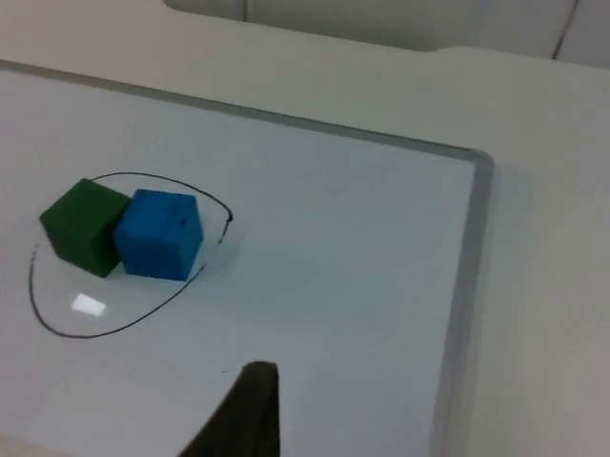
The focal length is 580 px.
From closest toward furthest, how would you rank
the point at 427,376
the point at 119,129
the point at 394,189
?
1. the point at 427,376
2. the point at 394,189
3. the point at 119,129

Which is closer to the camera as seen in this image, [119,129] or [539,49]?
[119,129]

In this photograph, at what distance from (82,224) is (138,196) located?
0.046 metres

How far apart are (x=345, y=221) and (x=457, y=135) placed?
0.540 feet

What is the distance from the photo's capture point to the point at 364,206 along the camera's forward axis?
1.687 ft

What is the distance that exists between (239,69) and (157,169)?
178mm

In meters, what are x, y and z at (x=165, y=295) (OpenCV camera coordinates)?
(-0.108, 0.039, 0.452)

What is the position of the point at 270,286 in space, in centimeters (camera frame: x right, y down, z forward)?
(-2.7, 3.2, 45.7)

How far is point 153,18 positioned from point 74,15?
0.099 meters

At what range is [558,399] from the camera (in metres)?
0.398

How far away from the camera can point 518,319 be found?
17.28 inches

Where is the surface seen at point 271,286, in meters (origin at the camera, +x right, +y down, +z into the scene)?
(-0.026, 0.032, 0.457)

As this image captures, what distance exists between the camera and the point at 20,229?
497 millimetres

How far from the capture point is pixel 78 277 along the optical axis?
1.524 feet

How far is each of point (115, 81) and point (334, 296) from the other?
1.199ft

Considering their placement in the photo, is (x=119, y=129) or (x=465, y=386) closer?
(x=465, y=386)

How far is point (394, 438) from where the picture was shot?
378mm

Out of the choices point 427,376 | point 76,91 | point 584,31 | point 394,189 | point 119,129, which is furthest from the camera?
point 584,31

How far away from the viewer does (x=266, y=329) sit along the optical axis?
16.99 inches

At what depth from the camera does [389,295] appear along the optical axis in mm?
452

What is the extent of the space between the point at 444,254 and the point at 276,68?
0.310 m

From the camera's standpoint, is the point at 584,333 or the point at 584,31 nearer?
the point at 584,333

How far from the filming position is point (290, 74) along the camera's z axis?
25.48 inches
